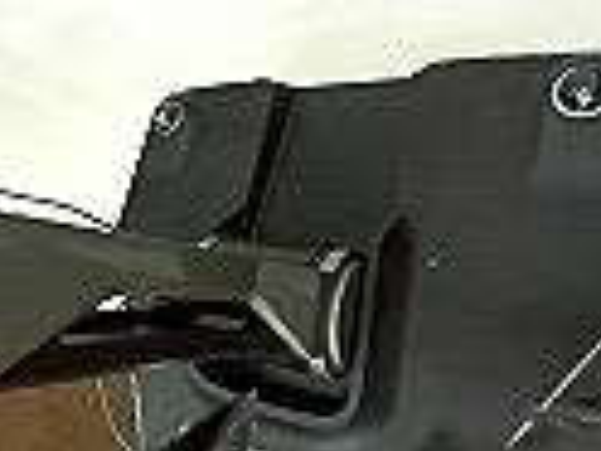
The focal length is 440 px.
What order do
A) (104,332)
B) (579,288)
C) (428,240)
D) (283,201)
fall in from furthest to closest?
(283,201), (428,240), (579,288), (104,332)

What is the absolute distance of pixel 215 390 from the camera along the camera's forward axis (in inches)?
18.32

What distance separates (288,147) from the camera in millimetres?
600

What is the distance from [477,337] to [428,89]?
0.266 metres

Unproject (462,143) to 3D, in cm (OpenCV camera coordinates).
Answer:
(16.7, -8.5, 44.0)

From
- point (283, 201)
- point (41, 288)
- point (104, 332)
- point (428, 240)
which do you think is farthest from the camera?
point (283, 201)

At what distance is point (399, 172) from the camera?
18.08 inches

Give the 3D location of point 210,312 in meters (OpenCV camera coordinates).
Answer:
(-0.070, 0.069, 0.349)

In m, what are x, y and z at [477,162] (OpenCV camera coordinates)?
(0.177, -0.063, 0.429)

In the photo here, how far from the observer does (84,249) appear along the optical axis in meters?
0.221

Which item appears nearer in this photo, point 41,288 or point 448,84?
point 41,288

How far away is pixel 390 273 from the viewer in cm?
42.7

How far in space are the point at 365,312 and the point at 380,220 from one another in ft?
0.402

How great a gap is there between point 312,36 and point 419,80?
1.581 ft

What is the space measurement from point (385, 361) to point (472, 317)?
90 mm

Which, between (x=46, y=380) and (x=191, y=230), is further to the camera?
(x=191, y=230)

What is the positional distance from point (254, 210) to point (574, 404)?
0.398 metres

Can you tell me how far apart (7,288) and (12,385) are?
0.051 metres

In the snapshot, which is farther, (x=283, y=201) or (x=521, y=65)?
(x=283, y=201)

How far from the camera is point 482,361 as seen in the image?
1.241ft

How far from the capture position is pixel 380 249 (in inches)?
16.14

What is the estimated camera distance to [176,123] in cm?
65.0

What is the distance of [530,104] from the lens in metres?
0.422
